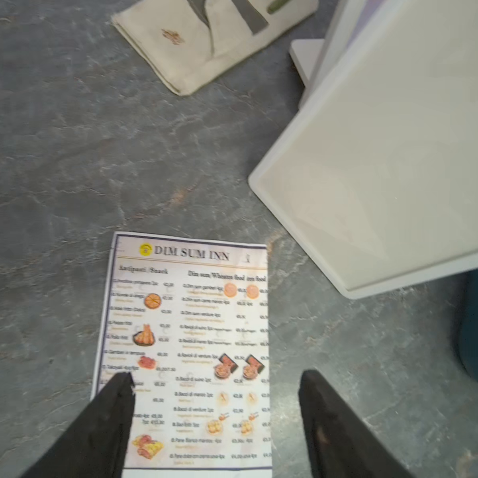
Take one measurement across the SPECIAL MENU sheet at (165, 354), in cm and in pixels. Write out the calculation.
Actual size ≈ 16.7 cm
Edge pixels: (97, 354), (268, 355)
Size in pixels = √((268 - 97)² + (355 - 354)²) = 171 px
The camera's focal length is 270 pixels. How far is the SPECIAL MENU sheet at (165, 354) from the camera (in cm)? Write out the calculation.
Depth = focal length × actual size / size in pixels = 270 × 16.7 / 171 = 26.4 cm
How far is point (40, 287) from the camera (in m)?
0.258
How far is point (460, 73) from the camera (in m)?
0.146
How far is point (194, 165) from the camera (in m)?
0.305
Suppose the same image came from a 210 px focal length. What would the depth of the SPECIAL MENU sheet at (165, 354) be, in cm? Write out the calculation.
Depth = focal length × actual size / size in pixels = 210 × 16.7 / 171 = 20.5 cm
